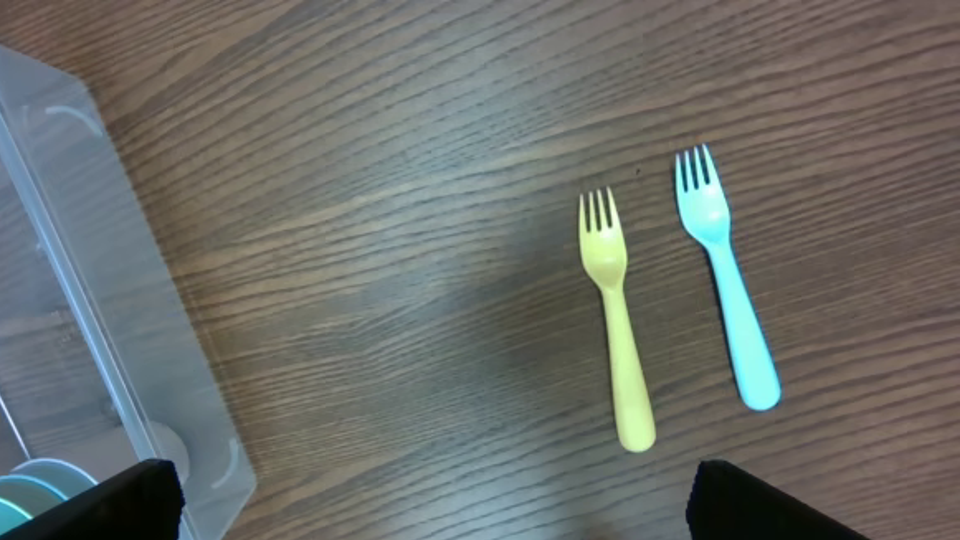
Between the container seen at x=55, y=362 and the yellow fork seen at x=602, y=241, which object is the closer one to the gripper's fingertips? yellow fork
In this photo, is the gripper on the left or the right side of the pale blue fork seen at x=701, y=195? left
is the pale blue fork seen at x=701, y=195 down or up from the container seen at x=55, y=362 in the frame up
